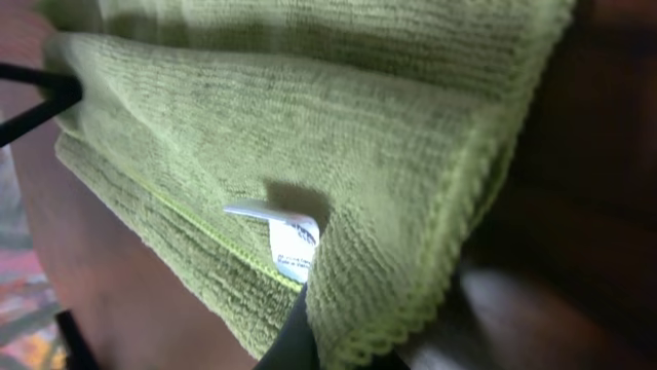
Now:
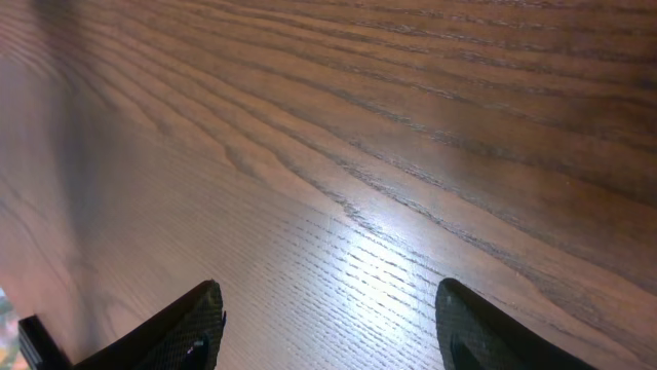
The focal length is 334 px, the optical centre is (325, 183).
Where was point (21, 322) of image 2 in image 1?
[57, 315]
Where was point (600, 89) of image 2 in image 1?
out of view
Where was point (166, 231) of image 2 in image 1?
hidden
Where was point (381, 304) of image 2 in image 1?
hidden
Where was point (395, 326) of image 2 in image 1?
hidden
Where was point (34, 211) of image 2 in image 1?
[51, 209]
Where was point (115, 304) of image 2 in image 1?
[109, 301]
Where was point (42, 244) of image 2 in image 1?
[60, 241]
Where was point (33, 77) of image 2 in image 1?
hidden
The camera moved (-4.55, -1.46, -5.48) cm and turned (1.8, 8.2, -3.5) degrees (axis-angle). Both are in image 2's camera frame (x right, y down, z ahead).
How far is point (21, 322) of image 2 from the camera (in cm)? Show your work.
Match in image 1: (57, 315)
Lens distortion: small
Without the rotation = (57, 315) rotated by (-1.8, -8.2, 3.5) degrees = (-47, 327)
Shift in x = -47 - 21 = -68 px
Pixels from centre = -47 - 325 = -372 px
Depth = (focal length · move right - pixels from centre · move ahead) / shift = (334 · (-4.55) - (-372) · (-5.48)) / (-68) = (-1519.7 - 2038.56) / (-68) = -3558.26 / (-68) = 52.3 cm
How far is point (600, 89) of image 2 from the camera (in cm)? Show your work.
Match in image 1: out of view, so can't triangulate
Depth ≈ 10.6 cm
